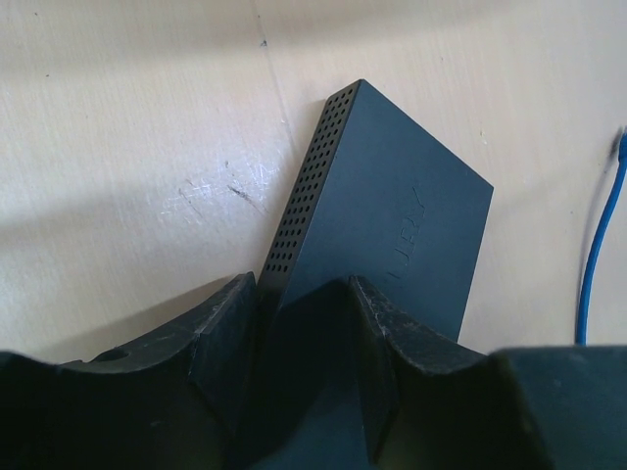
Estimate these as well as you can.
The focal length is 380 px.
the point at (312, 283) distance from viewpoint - 14.2 cm
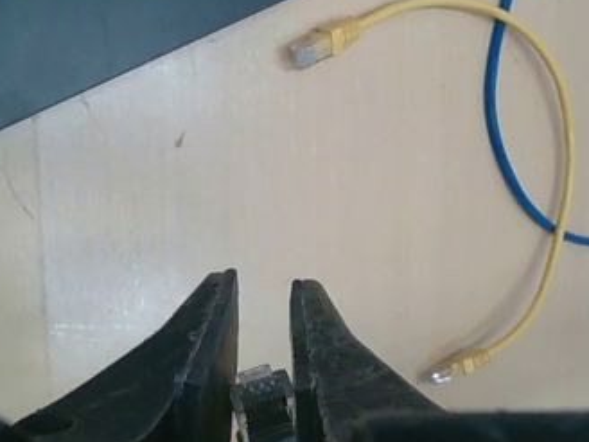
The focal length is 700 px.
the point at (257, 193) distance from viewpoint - 32.8 cm
